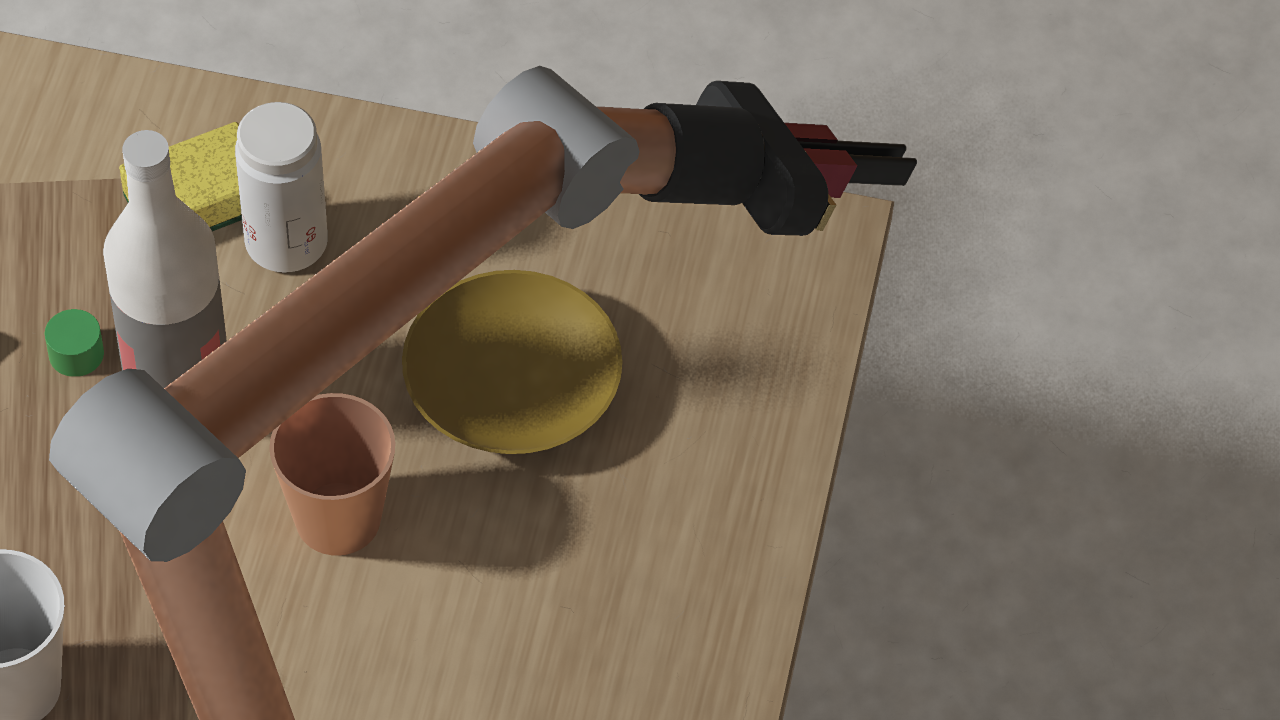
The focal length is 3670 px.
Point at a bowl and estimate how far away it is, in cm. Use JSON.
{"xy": [512, 362], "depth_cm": 267.7}
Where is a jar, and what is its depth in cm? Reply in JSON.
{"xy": [281, 187], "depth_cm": 262.4}
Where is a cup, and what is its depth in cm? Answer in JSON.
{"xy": [334, 470], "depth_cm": 260.5}
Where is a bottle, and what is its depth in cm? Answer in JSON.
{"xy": [161, 270], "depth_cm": 247.0}
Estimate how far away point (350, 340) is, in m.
1.976
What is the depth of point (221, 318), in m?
2.562
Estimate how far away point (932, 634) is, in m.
3.575
